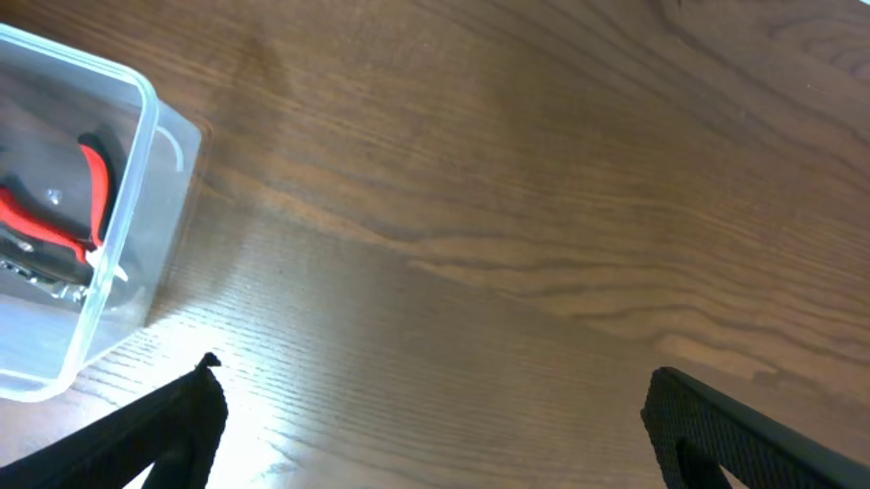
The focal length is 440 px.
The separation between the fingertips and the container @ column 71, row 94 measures 368 mm.
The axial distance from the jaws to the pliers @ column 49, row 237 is 210 mm.
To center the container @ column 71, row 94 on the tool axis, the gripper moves 261 mm left and 38 mm up.
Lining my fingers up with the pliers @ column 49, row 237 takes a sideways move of 272 mm left.
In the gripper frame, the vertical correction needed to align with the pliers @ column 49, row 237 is 54 mm down.
